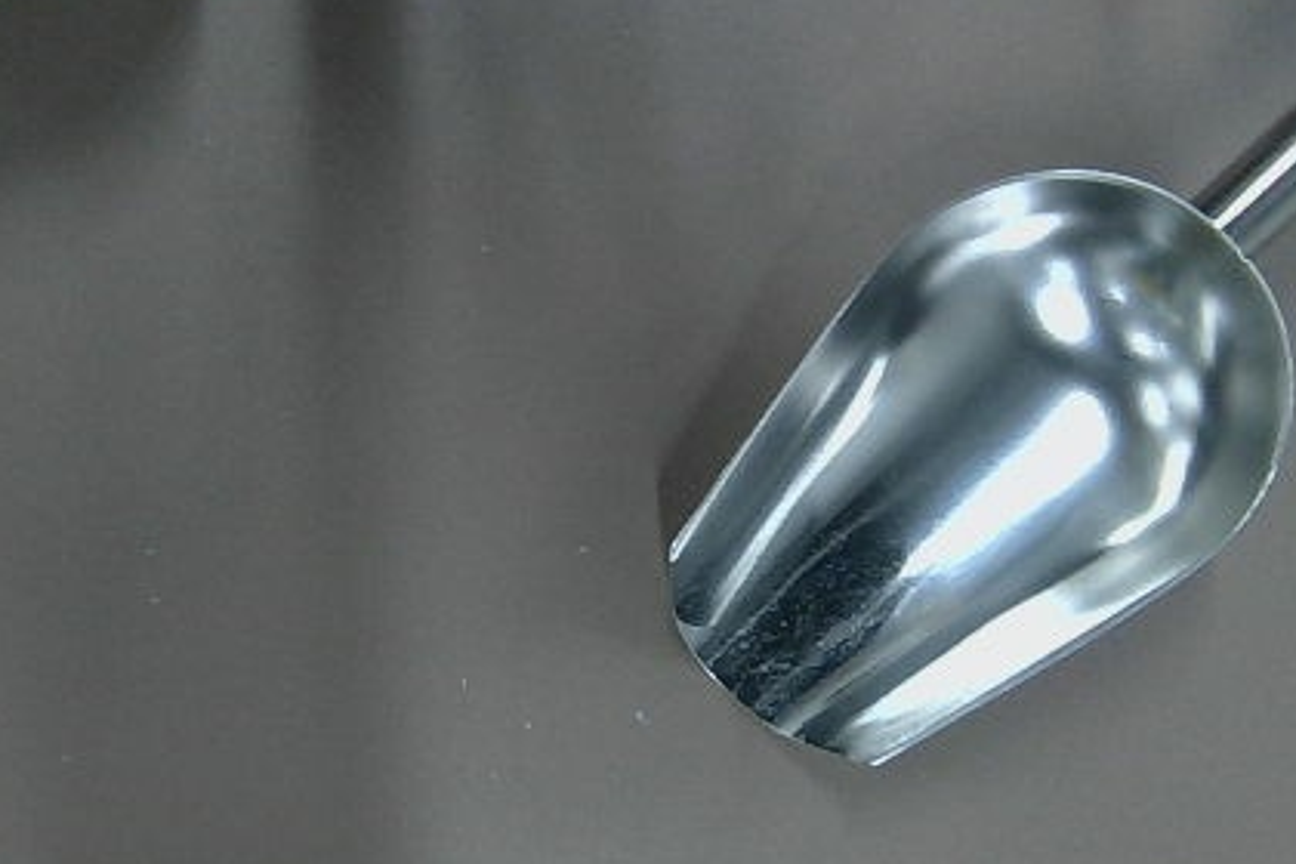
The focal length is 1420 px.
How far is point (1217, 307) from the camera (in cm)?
31.1
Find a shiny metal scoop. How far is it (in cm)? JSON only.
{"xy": [985, 464], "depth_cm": 33.1}
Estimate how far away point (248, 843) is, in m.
0.347
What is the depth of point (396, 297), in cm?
35.0
